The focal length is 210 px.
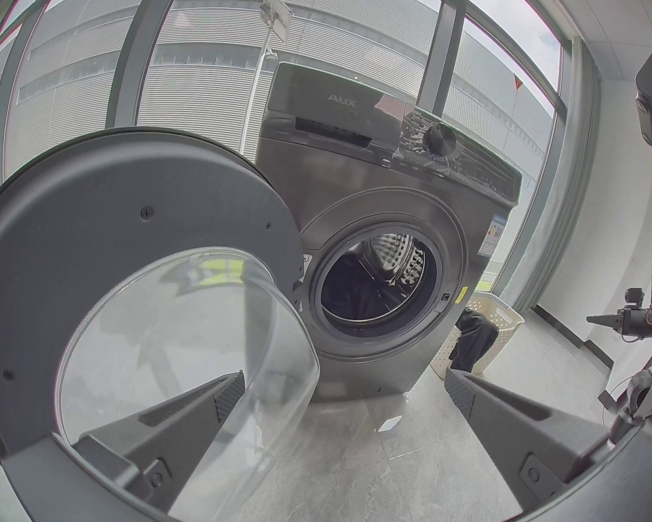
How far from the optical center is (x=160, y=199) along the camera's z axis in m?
0.108

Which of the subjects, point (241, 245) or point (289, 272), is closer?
point (241, 245)

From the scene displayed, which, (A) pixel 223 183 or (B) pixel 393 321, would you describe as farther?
(B) pixel 393 321

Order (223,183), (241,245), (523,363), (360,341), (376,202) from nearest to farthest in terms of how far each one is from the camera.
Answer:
1. (223,183)
2. (241,245)
3. (376,202)
4. (360,341)
5. (523,363)

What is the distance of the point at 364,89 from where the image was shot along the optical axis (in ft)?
0.906

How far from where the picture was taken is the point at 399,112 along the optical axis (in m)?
0.296

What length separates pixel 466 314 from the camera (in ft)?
2.287

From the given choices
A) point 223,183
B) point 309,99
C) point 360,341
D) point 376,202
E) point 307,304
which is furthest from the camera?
point 360,341

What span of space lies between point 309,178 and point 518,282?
6.826 ft

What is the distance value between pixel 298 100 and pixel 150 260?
284 mm

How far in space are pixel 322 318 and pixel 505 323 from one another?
97.3 cm

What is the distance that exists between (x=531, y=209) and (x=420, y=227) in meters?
1.978

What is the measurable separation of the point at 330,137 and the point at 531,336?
2.076 meters

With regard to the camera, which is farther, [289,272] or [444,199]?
[444,199]

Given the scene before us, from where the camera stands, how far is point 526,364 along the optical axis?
0.920 m

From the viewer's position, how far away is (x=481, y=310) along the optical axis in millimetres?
944

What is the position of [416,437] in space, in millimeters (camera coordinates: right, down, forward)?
(296, 594, 546)

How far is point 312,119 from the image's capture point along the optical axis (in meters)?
0.278

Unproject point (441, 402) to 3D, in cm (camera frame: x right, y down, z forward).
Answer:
(45.7, 57.1, 68.6)

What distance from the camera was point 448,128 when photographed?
1.009 feet

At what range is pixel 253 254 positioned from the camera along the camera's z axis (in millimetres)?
218

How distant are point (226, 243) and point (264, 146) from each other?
195 millimetres

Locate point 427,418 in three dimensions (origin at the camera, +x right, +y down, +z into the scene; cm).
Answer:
(36.6, 58.0, 61.7)
